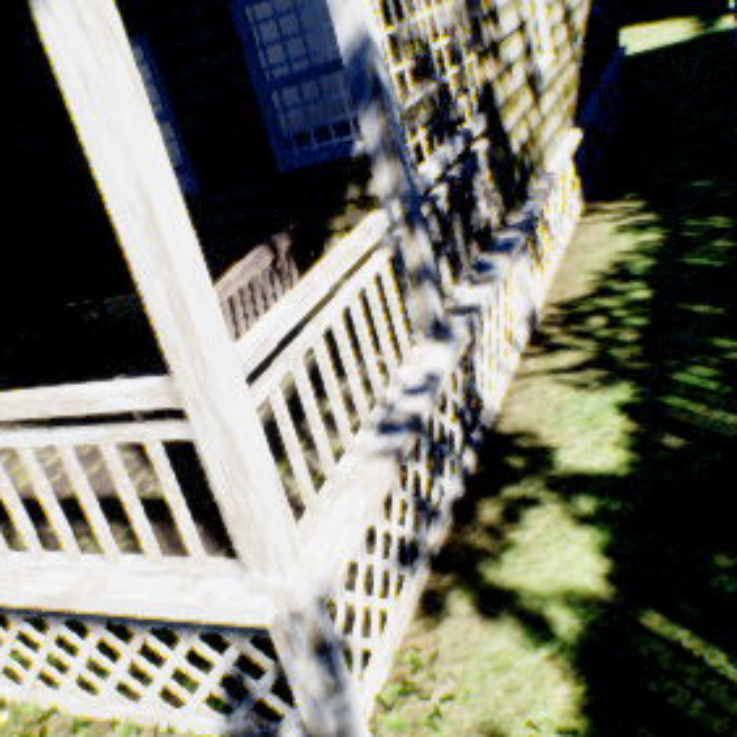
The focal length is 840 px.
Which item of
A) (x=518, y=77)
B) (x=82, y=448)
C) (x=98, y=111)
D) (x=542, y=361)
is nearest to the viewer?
(x=98, y=111)

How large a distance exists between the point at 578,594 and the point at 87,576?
8.68 ft

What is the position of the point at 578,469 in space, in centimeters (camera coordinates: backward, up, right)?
(-585, -68, 138)

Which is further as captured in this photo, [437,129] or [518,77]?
[518,77]

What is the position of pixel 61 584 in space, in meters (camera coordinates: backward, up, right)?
(-4.03, -1.08, -1.55)

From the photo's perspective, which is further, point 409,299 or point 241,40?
point 241,40

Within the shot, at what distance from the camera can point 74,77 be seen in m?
2.75

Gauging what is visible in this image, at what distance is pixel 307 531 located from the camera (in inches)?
152

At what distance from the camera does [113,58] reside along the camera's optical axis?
9.04ft

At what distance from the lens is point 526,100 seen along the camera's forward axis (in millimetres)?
8518

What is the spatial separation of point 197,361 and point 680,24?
25321mm

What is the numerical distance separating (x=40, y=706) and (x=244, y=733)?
4.90ft

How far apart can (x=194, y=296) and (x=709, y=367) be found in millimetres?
4828

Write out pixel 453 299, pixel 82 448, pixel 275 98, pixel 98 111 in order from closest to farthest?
pixel 98 111, pixel 82 448, pixel 453 299, pixel 275 98

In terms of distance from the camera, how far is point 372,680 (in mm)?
4351

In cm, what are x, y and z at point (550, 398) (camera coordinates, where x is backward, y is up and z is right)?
(-685, -24, 140)

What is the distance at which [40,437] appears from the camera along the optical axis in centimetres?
373

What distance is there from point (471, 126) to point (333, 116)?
12092 mm

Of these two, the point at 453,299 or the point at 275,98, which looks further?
the point at 275,98

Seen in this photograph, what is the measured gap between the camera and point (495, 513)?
5.61 meters

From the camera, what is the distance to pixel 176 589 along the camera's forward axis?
3.76m

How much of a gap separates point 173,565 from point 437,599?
1.77 meters

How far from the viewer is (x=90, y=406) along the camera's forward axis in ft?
11.6
